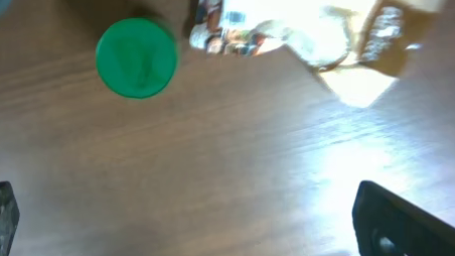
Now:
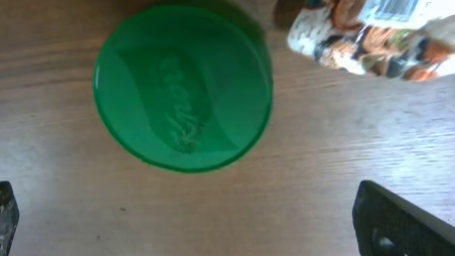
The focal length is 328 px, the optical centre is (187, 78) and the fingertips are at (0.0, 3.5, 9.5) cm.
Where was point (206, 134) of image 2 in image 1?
[149, 77]
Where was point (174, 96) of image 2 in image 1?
[134, 60]
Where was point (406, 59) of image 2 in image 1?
[248, 45]
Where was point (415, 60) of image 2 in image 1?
[253, 45]
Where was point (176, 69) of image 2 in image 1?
[134, 47]
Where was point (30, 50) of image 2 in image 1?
[41, 67]
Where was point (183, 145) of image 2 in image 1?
[139, 84]
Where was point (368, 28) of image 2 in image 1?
[225, 30]
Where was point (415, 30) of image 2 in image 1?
[250, 30]
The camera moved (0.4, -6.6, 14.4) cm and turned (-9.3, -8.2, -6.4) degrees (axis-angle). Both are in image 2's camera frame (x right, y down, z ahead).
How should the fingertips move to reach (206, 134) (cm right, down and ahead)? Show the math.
Same point in image 1: (149, 77)
Lens distortion: small
Corrected for the turn = (149, 77) rotated by (9.3, 8.2, 6.4) degrees = (199, 22)
Shift in y = 22 - 134 = -112 px
Pixels from centre = 22 - 78 = -56 px
Depth = (focal length * move down - pixels from centre * move ahead) / shift = (328 * (-6.6) - (-56) * 14.4) / (-112) = (-2164.8 - (-806.4)) / (-112) = -1358.4 / (-112) = 12.1 cm
Right of the camera = (x - centre x) * depth / focal length = (206 - 187) * 12.1 / 328 = 0.7 cm
Down from the camera = (y - centre y) * depth / focal length = (134 - 78) * 12.1 / 328 = 2.1 cm
Offset = (right, down, depth) - fingertips = (0.7, 2.1, 12.1) - (0.0, 3.5, 9.5) = (0.7, -1.4, 2.6) cm
Between the fingers? no
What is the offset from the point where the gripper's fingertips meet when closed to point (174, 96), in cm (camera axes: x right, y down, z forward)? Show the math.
Same point in image 1: (134, 60)
Lens distortion: small
Corrected for the turn = (134, 60) rotated by (9.3, 8.2, 6.4) degrees = (186, 3)
Shift in y = 3 - 96 = -93 px
Pixels from centre = 3 - 78 = -75 px
Depth = (focal length * move down - pixels from centre * move ahead) / shift = (328 * (-6.6) - (-75) * 14.4) / (-93) = (-2164.8 - (-1080)) / (-93) = -1084.8 / (-93) = 11.7 cm
Right of the camera = (x - centre x) * depth / focal length = (174 - 187) * 11.7 / 328 = -0.5 cm
Down from the camera = (y - centre y) * depth / focal length = (96 - 78) * 11.7 / 328 = 0.6 cm
Offset = (right, down, depth) - fingertips = (-0.5, 0.6, 11.7) - (0.0, 3.5, 9.5) = (-0.5, -2.9, 2.2) cm
Between the fingers? no
